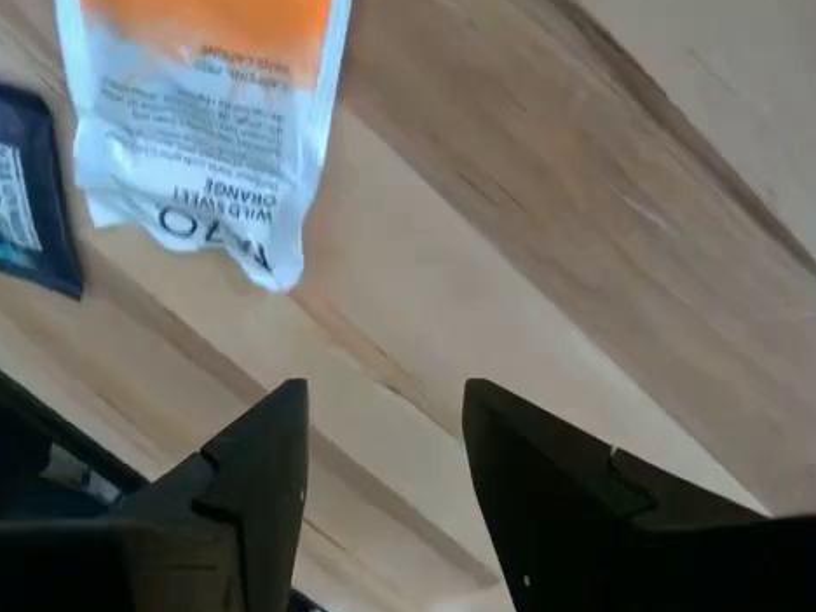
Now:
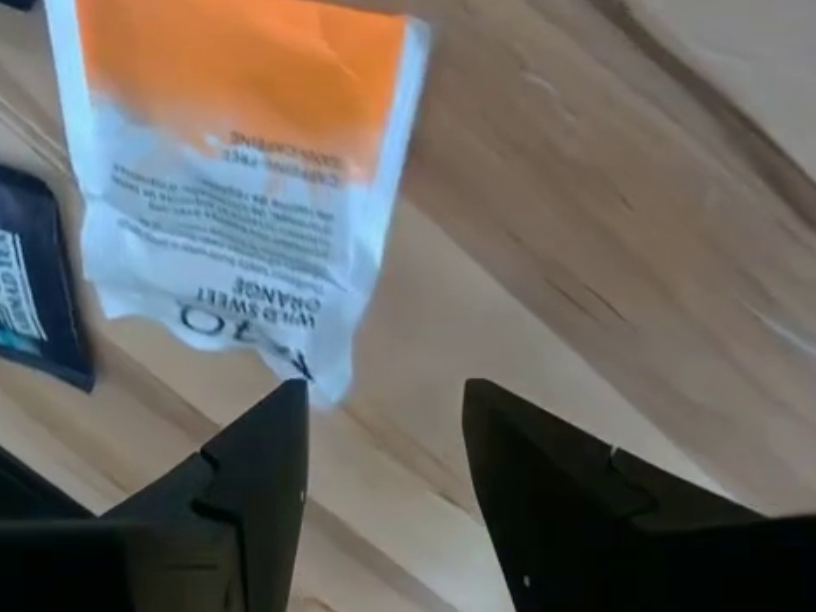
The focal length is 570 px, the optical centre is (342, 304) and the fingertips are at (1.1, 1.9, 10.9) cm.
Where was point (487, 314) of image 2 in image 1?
[412, 205]
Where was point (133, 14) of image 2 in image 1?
out of view
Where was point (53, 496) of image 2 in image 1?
[44, 415]
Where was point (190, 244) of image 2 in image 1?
[167, 151]
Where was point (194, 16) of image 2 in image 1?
out of view
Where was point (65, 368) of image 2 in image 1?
[57, 279]
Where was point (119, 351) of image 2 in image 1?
[104, 260]
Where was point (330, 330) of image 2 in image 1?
[284, 223]
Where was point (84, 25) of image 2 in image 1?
out of view
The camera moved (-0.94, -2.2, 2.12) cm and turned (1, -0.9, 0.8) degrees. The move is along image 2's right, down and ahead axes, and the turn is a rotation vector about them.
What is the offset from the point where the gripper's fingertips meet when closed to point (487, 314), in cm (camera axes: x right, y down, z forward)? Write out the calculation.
In image 1: (412, 205)
Lens distortion: small
With the camera's turn undone = (412, 205) rotated by (-1, 0.9, -0.8) degrees = (420, 214)
Parallax in y = 214 - 314 = -100 px
Pixels from centre = 214 - 304 = -90 px
Depth = (focal length * move down - pixels from centre * move ahead) / parallax = (570 * (-2.2) - (-90) * 2.12) / (-100) = (-1254 - (-190.8)) / (-100) = -1063.2 / (-100) = 10.6 cm
Right of the camera = (x - centre x) * depth / focal length = (487 - 342) * 10.6 / 570 = 2.7 cm
Down from the camera = (y - centre y) * depth / focal length = (314 - 304) * 10.6 / 570 = 0.2 cm
From the fingertips = (right, down, depth) - fingertips = (2.7, 0.2, 10.6) - (1.1, 1.9, 10.9) = (1.6, -1.7, -0.3) cm
Would closing now pinch that exact spot? maybe
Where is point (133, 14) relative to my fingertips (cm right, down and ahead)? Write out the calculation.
In image 1: out of view, so can't triangulate
Depth ~ 9.8 cm
Right of the camera = (x - centre x) * depth / focal length = (133 - 342) * 9.8 / 570 = -3.6 cm
Down from the camera = (y - centre y) * depth / focal length = (14 - 304) * 9.8 / 570 = -5.0 cm
From the fingertips = (right, down, depth) - fingertips = (-3.6, -5.0, 9.8) - (1.1, 1.9, 10.9) = (-4.7, -6.9, -1.1) cm
Would closing now pinch that exact spot? no
